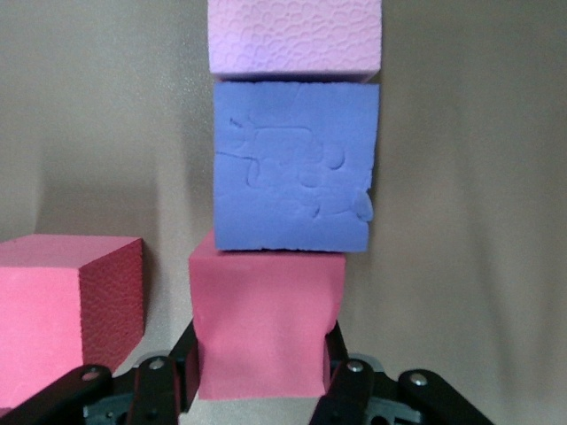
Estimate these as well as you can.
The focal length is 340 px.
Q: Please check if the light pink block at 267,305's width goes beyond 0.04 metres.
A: Yes.
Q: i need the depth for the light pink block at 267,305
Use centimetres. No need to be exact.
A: About 13 centimetres.
